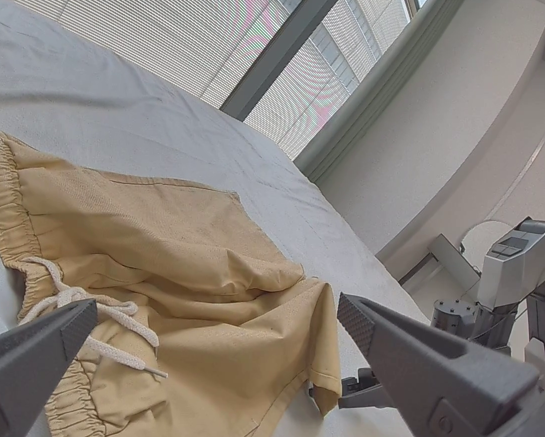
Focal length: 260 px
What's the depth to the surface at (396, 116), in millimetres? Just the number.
1827
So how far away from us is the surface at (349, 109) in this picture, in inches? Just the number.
67.8
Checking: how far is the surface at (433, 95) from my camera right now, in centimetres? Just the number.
168.3
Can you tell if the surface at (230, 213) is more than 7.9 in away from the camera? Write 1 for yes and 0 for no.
1
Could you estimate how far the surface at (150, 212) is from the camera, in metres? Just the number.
0.305
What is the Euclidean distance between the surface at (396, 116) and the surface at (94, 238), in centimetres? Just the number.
213.3
